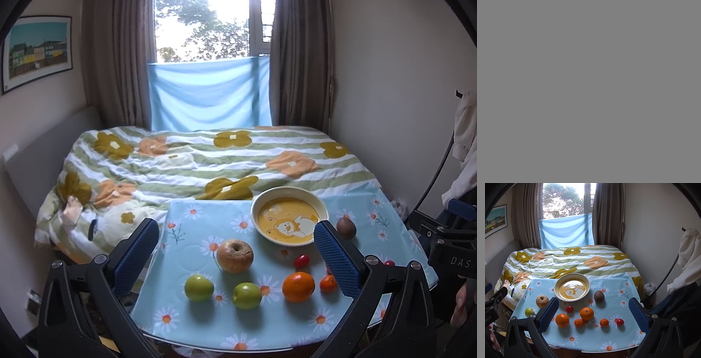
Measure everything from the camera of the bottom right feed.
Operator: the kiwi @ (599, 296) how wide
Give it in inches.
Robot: Roughly 2.0 inches.
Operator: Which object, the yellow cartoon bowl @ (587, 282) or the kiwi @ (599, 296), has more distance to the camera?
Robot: Probably the yellow cartoon bowl.
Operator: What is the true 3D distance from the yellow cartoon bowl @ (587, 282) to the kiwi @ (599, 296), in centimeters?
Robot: Around 11.8 centimeters, point to point.
